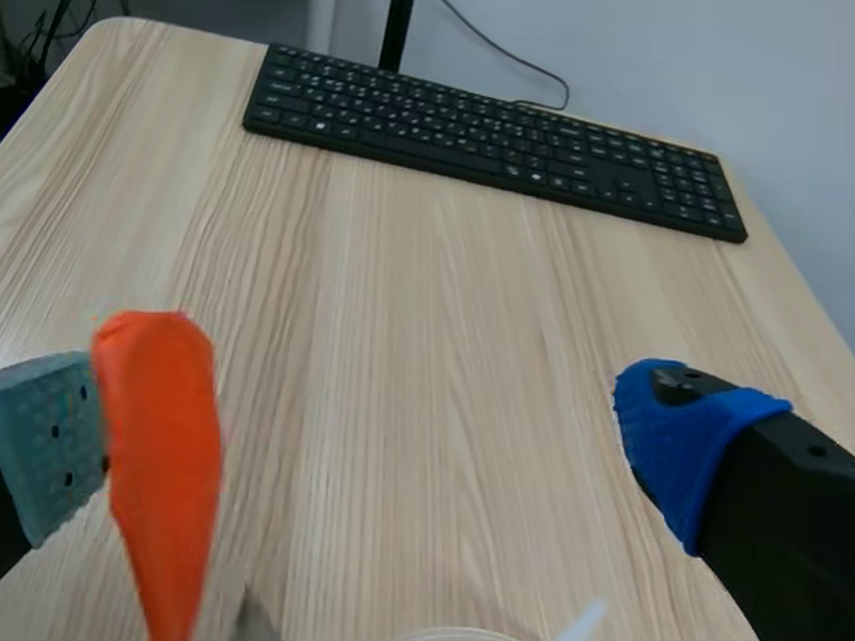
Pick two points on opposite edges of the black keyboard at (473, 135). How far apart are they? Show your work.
Actual size ≈ 41.6 cm
Endpoints: (254, 85), (734, 196)
Size in pixels = √((734 - 254)² + (196 - 85)²) = 493 px
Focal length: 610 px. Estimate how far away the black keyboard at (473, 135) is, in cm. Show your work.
Depth = focal length × actual size / size in pixels = 610 × 41.6 / 493 = 51.5 cm
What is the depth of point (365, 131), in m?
0.455
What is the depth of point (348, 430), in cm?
29.8
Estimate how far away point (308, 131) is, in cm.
44.0
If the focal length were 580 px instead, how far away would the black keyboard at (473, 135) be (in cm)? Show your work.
Depth = focal length × actual size / size in pixels = 580 × 41.6 / 493 = 48.9 cm
